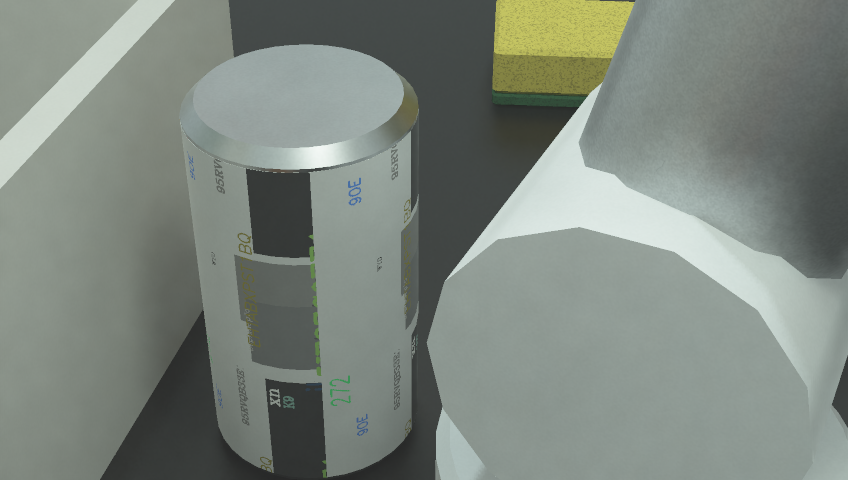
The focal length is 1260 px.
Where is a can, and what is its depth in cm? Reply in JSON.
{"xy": [307, 255], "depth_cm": 34.0}
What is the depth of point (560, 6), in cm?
60.7
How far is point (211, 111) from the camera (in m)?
0.339
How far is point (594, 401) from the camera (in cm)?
29.4
